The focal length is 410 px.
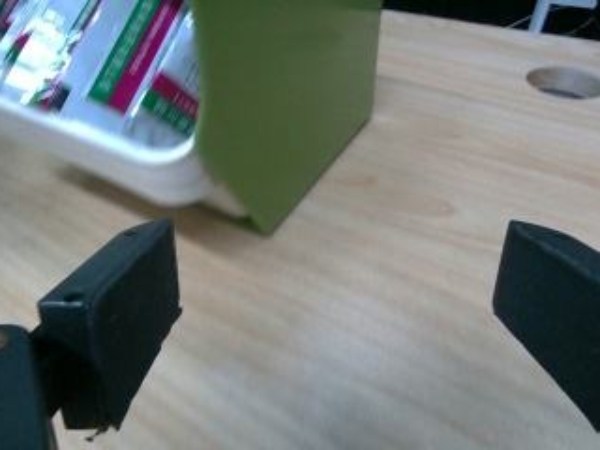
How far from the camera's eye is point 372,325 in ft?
0.501

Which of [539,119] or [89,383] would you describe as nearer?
[89,383]

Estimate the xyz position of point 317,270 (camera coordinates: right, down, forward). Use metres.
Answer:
(0.007, 0.019, 0.172)

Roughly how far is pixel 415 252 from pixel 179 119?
0.111m

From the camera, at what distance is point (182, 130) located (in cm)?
15.4

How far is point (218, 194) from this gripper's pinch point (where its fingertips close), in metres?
0.054

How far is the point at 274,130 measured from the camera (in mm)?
157

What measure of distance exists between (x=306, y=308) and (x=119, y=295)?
0.330 feet

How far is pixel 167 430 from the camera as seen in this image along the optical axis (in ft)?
0.422

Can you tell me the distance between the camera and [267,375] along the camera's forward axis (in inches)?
5.52

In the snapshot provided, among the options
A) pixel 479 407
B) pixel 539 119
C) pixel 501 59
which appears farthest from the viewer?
pixel 501 59

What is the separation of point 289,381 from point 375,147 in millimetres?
145

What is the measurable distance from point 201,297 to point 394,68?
0.761 ft

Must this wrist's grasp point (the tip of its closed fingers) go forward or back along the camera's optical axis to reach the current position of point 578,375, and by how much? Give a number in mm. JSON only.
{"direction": "back", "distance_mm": 42}

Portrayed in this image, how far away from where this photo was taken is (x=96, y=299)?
61 millimetres

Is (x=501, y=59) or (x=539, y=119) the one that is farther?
(x=501, y=59)

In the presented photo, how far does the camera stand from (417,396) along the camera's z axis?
0.133 m

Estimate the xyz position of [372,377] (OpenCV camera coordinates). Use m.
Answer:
(0.024, 0.052, 0.138)

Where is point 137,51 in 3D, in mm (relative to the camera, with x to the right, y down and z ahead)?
(-61, -65, 152)

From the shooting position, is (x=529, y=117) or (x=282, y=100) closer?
(x=282, y=100)

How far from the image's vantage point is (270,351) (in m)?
0.147

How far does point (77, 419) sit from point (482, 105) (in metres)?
0.272

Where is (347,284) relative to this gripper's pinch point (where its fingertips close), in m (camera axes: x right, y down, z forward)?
(0.012, 0.018, 0.054)

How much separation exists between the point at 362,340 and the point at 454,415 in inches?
1.47

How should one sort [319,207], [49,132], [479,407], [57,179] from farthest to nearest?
[57,179] → [319,207] → [49,132] → [479,407]

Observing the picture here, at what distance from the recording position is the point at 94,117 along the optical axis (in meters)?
0.148

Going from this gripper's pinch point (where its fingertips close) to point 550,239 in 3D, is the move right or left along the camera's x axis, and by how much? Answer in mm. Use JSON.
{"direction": "right", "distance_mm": 41}
